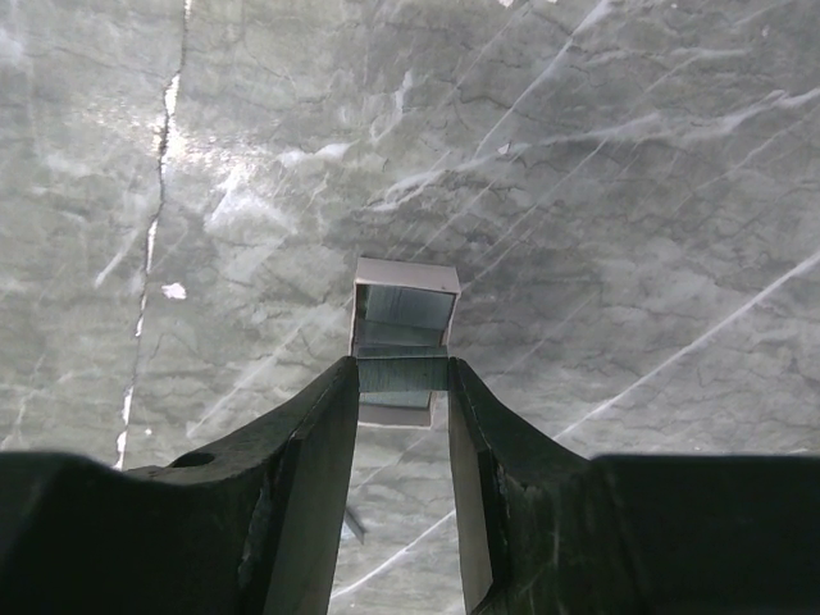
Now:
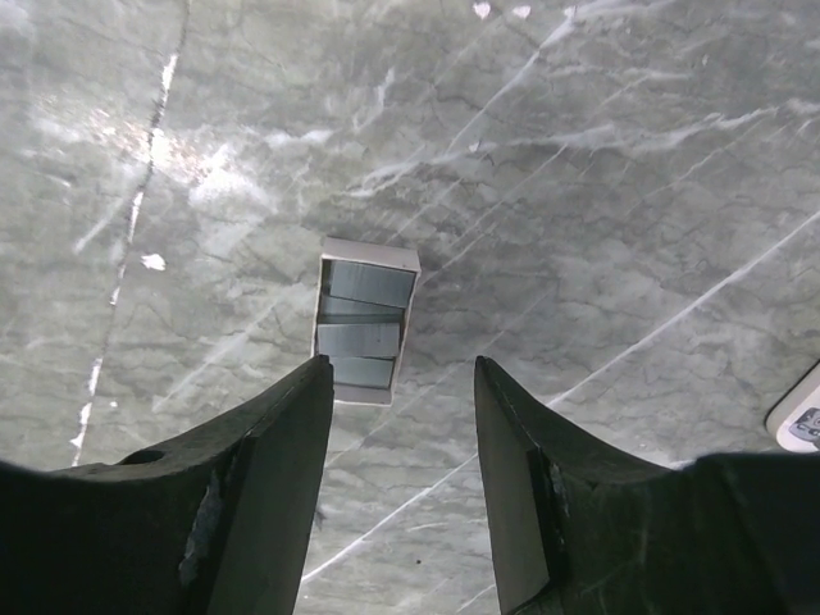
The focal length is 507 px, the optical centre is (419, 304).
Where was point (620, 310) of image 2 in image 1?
[671, 312]
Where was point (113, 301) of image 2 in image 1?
[137, 332]
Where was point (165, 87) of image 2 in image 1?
[170, 112]
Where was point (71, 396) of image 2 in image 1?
[106, 426]
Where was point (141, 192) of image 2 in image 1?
[155, 222]
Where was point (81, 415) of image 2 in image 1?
[118, 443]
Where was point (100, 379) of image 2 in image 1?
[133, 408]
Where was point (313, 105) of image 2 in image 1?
[326, 118]
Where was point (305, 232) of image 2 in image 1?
[327, 251]
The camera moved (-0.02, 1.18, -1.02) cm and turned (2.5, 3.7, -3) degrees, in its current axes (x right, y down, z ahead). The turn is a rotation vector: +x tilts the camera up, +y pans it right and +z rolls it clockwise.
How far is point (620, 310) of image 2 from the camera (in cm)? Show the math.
Same point in image 1: (671, 312)
Lens distortion: small
Corrected for the turn = (671, 312) rotated by (-2.5, -3.7, 3) degrees = (631, 346)
Shift in y = 346 − 310 = 36 px
Pixels from centre = 346 − 304 = 42 px
Depth = (focal length × move down − pixels from centre × move ahead) / shift = (507 × 1.18 − 42 × (-1.02)) / 36 = (598.26 − (-42.84)) / 36 = 641.1 / 36 = 17.8 cm
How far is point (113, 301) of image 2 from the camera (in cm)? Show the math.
Same point in image 1: (137, 332)
Lens distortion: small
Corrected for the turn = (137, 332) rotated by (-2.5, -3.7, 3) degrees = (90, 339)
Shift in y = 339 − 301 = 38 px
Pixels from centre = 339 − 304 = 35 px
Depth = (focal length × move down − pixels from centre × move ahead) / shift = (507 × 1.18 − 35 × (-1.02)) / 38 = (598.26 − (-35.7)) / 38 = 633.96 / 38 = 16.7 cm
